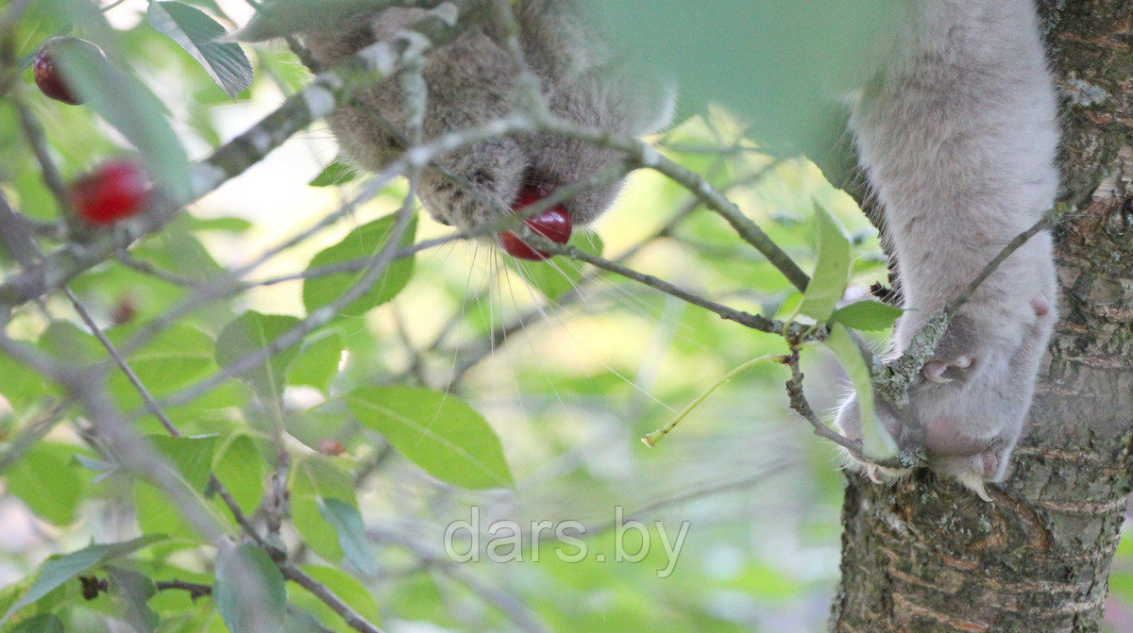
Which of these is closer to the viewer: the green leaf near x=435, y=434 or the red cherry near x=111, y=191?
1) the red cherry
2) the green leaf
1) the red cherry
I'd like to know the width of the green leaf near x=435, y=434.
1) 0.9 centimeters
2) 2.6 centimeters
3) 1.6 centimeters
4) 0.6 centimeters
2) 2.6 centimeters
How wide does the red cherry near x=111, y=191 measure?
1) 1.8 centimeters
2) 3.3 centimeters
1) 1.8 centimeters
